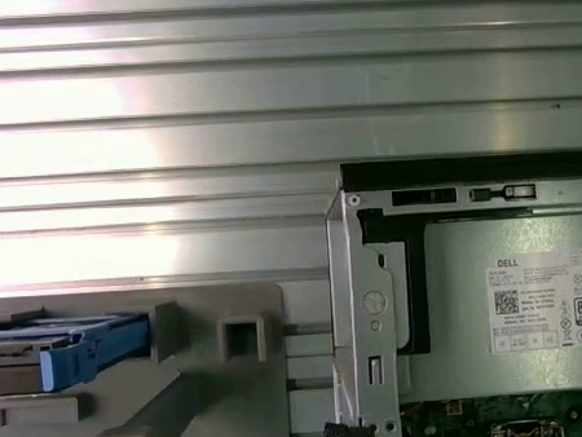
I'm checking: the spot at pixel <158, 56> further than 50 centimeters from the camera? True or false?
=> false
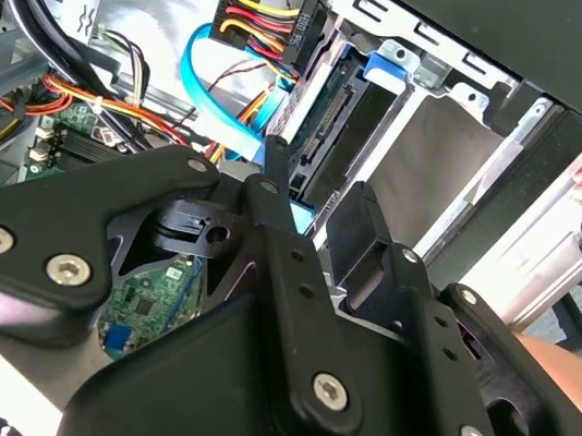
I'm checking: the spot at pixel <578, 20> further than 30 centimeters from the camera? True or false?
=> false
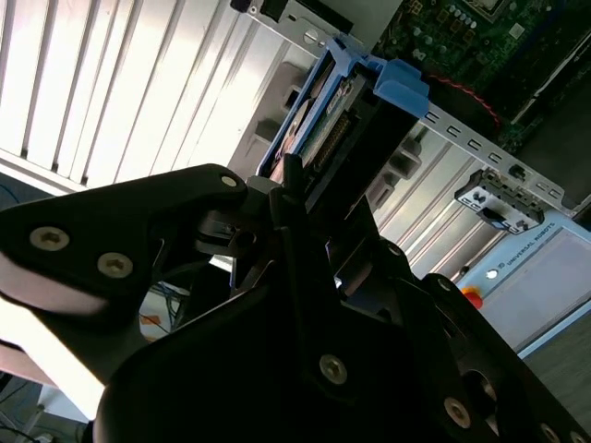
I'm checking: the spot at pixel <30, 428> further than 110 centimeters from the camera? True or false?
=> true
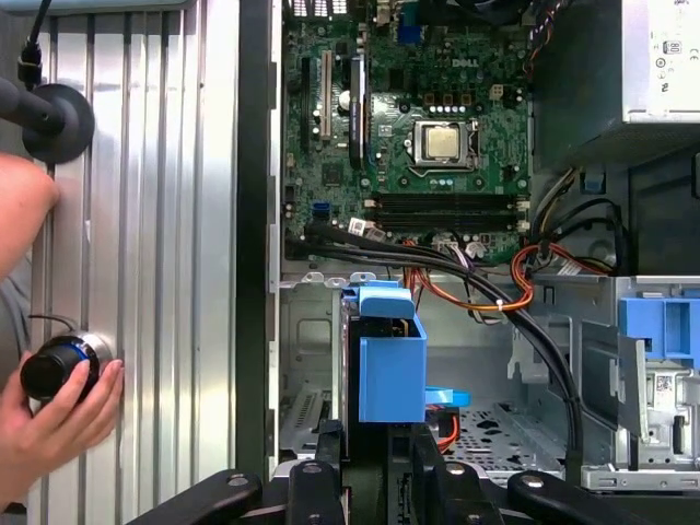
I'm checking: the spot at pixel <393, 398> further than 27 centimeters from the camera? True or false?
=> false
